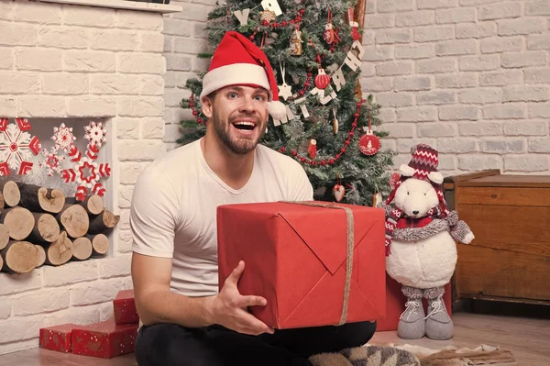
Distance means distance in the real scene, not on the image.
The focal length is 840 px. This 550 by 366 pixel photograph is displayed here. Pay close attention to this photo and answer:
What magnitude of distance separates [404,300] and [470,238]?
0.37m

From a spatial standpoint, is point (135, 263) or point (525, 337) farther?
point (525, 337)

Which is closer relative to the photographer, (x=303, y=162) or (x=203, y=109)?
(x=203, y=109)

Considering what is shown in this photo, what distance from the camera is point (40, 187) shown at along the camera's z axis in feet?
10.5

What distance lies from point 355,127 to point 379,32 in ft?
2.69

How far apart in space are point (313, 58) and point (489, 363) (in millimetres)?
1620

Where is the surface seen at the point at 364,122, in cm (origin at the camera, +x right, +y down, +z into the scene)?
(42, -29, 396)

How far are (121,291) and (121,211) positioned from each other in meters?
0.35

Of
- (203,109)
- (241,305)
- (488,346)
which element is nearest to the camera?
(241,305)

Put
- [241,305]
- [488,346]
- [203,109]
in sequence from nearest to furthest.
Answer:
1. [241,305]
2. [203,109]
3. [488,346]

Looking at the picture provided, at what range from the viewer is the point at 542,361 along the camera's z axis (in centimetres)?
284

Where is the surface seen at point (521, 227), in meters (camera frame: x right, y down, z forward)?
(1.02, 0.18, 3.46)

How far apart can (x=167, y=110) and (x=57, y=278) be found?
116 cm

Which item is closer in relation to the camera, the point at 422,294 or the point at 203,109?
the point at 203,109

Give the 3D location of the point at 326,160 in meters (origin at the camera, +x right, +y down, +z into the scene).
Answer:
(0.24, -0.11, 3.84)

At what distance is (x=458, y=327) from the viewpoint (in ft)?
11.1

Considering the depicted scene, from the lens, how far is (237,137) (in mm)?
2258

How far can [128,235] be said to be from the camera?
3516mm

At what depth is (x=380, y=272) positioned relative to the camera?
6.57 ft

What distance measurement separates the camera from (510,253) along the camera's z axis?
3490 mm

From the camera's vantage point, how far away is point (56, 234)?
3.24 m

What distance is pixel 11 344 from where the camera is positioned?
3129mm

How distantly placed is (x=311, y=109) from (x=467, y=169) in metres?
0.97
